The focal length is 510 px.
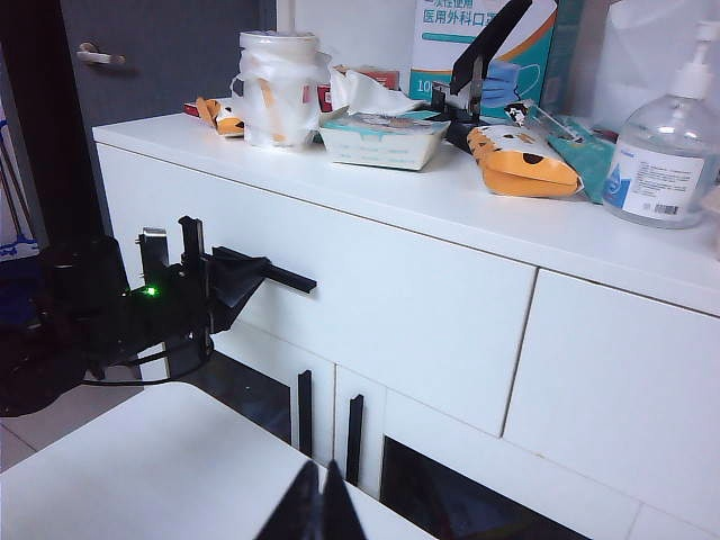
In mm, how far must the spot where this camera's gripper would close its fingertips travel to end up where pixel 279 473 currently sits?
552

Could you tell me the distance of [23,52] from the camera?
134.9 centimetres

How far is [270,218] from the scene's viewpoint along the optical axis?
1.832 feet

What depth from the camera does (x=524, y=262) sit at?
41.6 cm

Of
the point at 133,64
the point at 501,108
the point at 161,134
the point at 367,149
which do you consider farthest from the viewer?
the point at 133,64

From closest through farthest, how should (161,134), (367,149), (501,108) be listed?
(367,149) → (161,134) → (501,108)

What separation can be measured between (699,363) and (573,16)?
24.58 inches

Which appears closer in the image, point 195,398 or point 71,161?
point 195,398

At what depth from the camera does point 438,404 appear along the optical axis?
52.6 centimetres

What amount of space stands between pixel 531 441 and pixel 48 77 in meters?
1.526

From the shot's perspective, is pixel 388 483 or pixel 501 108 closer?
pixel 388 483

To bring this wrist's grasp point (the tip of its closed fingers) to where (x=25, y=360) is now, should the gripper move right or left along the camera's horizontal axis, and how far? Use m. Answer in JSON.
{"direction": "left", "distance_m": 0.247}

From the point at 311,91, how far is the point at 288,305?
24.6cm

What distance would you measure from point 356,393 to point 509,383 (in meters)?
0.193

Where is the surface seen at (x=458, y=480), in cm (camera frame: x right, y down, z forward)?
(10.0, 23.2, 56.1)

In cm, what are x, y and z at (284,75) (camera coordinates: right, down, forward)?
(-8.9, -20.9, 55.5)

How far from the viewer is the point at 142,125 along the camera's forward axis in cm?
69.6

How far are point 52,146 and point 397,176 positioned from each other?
1352 mm

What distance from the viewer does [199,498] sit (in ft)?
1.852

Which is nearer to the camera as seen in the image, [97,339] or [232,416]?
[97,339]

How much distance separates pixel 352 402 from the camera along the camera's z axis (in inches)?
23.10

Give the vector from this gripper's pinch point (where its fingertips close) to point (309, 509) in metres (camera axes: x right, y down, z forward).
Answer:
(0.000, 0.000, -0.016)

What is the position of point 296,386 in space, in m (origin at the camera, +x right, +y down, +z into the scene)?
(-0.089, 0.150, 0.650)

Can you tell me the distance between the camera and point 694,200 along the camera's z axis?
1.397 feet

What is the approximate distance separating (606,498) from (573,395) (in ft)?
0.350

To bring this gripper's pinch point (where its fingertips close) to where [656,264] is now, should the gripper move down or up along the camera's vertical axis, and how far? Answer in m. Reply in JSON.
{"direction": "up", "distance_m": 0.040}

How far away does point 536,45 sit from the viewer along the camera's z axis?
30.41 inches
